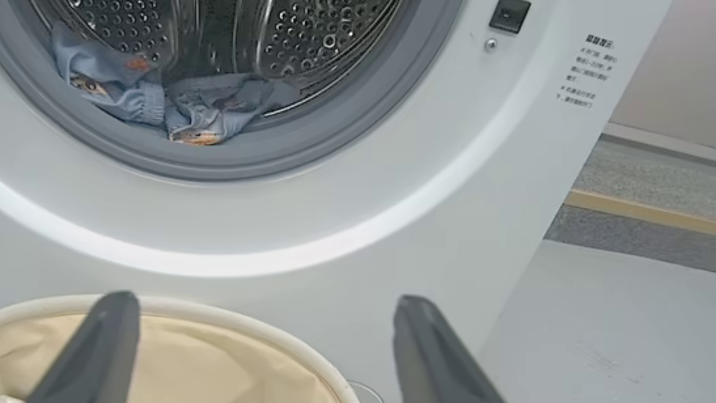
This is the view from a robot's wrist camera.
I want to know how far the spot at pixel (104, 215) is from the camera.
about 48.6 centimetres
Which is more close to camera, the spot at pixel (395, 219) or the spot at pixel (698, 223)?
the spot at pixel (395, 219)
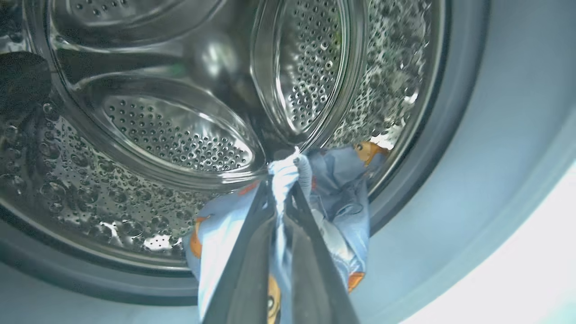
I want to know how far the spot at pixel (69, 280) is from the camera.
about 15.0 centimetres
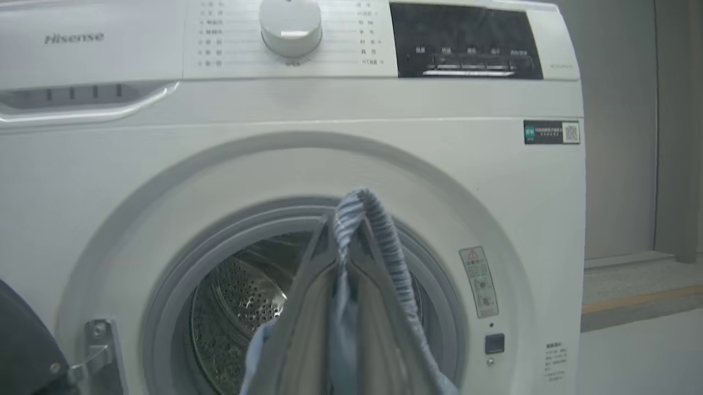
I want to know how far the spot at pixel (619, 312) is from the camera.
about 100.9 centimetres
